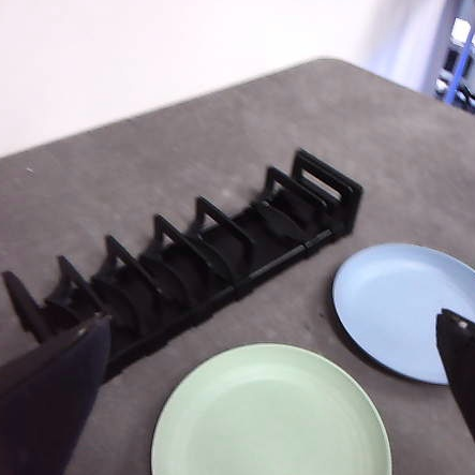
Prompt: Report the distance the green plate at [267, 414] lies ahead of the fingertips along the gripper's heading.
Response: 25.4 centimeters

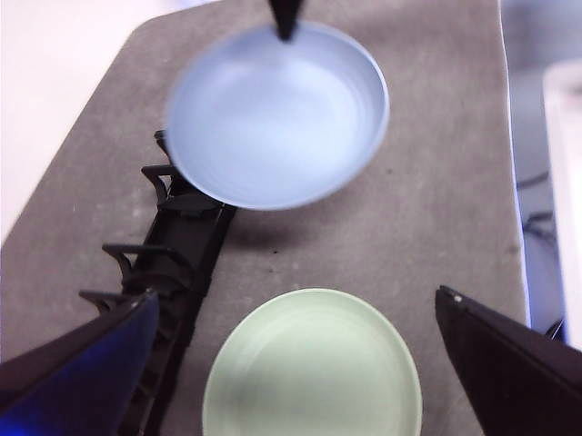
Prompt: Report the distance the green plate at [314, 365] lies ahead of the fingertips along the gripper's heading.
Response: 20.5 centimeters

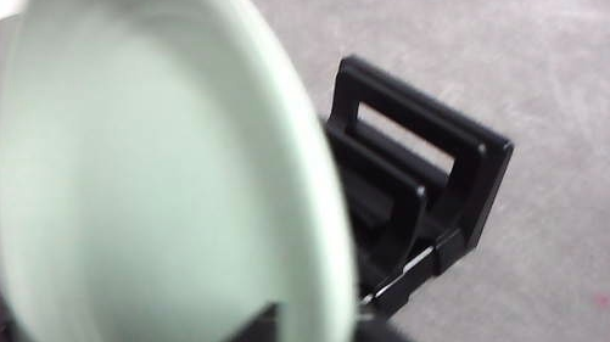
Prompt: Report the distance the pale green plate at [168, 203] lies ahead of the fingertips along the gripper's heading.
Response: 3.8 centimeters

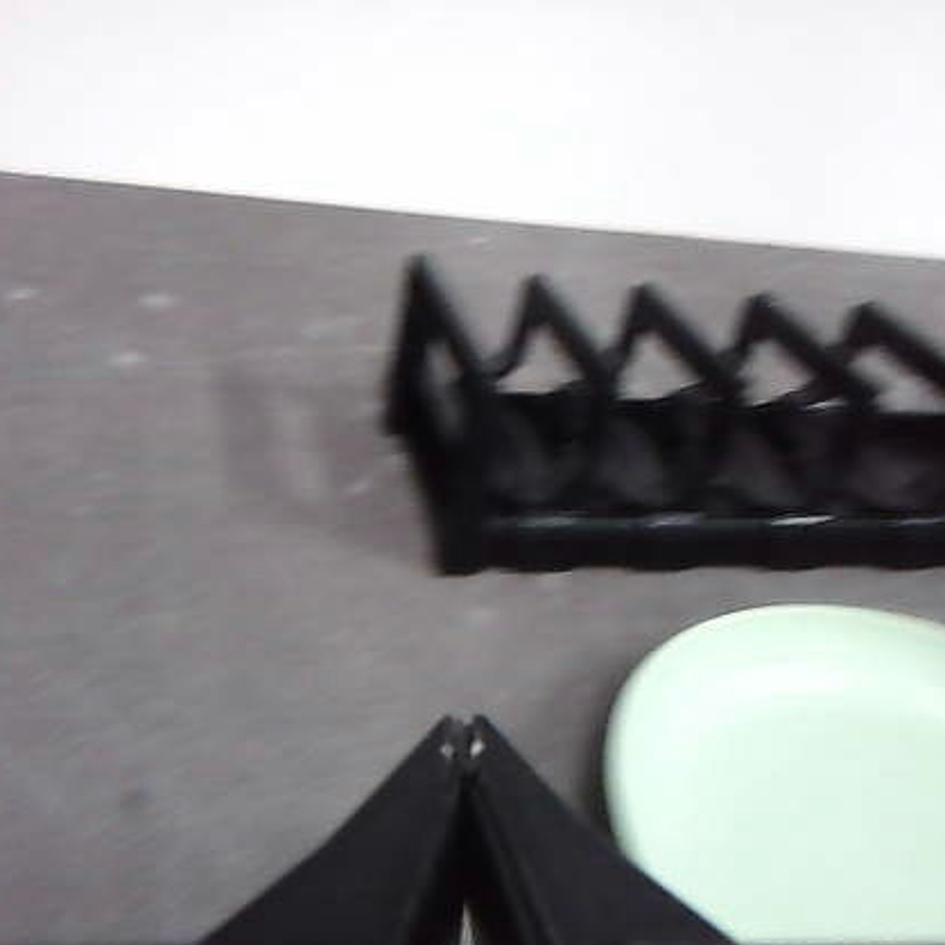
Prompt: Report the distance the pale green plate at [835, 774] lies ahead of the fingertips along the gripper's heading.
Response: 15.7 centimeters

